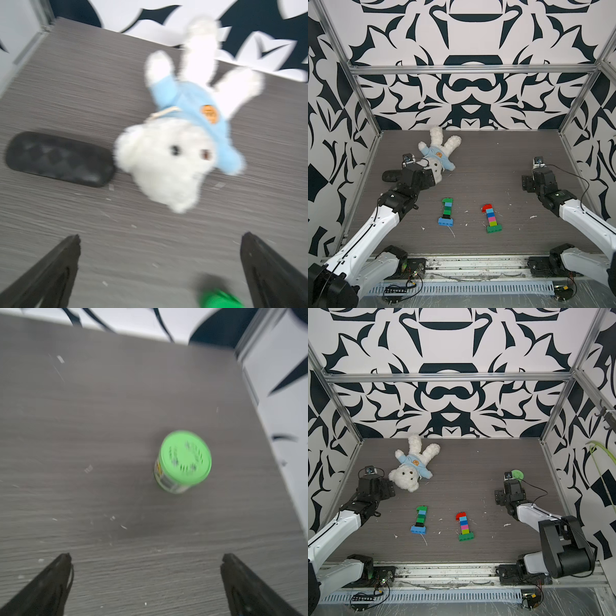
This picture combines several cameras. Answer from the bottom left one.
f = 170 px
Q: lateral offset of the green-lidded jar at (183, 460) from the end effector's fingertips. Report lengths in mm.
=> For the green-lidded jar at (183, 460): 43 mm right.
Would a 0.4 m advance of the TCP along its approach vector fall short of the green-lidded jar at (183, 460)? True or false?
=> false
